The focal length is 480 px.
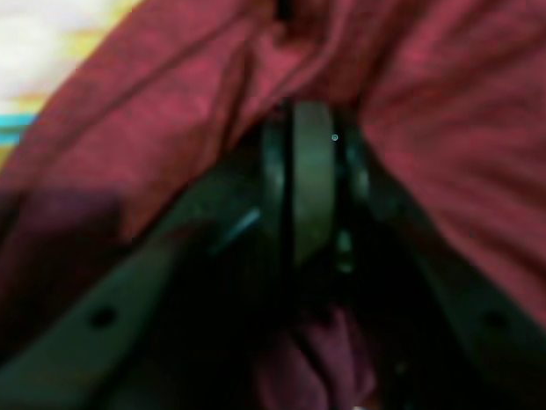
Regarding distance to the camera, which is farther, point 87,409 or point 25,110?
point 25,110

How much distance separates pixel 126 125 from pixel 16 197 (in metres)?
0.024

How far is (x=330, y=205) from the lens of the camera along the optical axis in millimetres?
94

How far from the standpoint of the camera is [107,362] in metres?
0.060

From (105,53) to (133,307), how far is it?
0.057 metres

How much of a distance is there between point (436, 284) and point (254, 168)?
4.3cm

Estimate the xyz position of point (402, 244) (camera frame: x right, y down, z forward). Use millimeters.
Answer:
(21, 6, 75)

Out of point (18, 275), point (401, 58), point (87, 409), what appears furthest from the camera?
point (401, 58)

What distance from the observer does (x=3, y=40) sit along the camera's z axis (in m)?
0.093

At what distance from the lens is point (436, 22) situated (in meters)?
0.124

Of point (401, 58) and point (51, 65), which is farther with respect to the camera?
point (401, 58)

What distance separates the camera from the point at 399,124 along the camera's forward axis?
12.6 cm

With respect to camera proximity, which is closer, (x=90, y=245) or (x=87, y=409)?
(x=87, y=409)

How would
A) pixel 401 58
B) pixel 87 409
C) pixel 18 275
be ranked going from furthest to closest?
pixel 401 58 → pixel 18 275 → pixel 87 409

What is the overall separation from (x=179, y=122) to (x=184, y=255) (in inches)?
1.48

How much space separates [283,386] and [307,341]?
0.011 m

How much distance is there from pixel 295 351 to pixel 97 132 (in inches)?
2.44

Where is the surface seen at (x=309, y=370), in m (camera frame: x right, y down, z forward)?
(0.008, 0.036, 0.108)

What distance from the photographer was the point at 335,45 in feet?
0.366

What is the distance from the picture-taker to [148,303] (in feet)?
0.224

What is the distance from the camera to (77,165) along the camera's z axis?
0.314ft

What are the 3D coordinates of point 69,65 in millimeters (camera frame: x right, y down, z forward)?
(-41, -29, 98)

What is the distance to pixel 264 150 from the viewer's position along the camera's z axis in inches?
3.78
